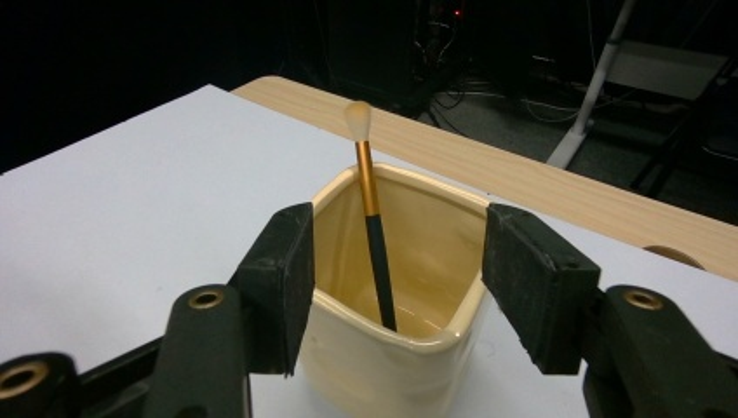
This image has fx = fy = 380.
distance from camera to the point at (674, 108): 162cm
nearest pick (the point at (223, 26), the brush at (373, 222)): the brush at (373, 222)
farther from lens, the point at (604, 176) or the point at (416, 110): the point at (416, 110)
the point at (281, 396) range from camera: 21cm
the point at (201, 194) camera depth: 35cm
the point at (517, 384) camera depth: 21cm
